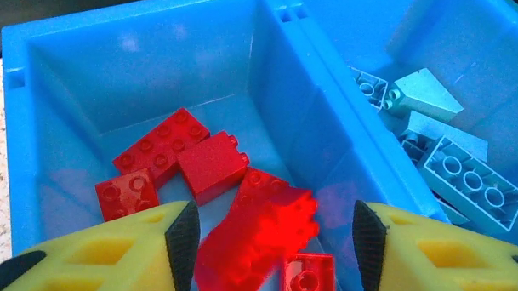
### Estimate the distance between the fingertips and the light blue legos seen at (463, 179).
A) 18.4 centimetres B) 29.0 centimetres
A

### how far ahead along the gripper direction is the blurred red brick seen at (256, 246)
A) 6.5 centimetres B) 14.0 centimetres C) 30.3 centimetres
A

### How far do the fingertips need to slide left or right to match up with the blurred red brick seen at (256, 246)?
left: 1.2 centimetres

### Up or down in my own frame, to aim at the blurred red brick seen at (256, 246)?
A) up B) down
B

